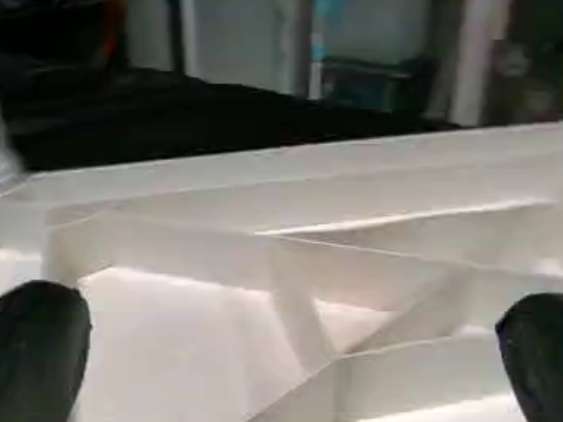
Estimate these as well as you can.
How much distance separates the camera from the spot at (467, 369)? 9.0 inches
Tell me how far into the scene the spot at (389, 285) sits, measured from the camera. 11.1 inches
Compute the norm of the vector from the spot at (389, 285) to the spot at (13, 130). 18.3 inches
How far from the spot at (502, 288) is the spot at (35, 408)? 8.9 inches
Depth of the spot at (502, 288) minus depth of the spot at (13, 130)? -13.4 inches
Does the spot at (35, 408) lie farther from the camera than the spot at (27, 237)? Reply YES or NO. NO
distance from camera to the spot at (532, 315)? 3.7 inches
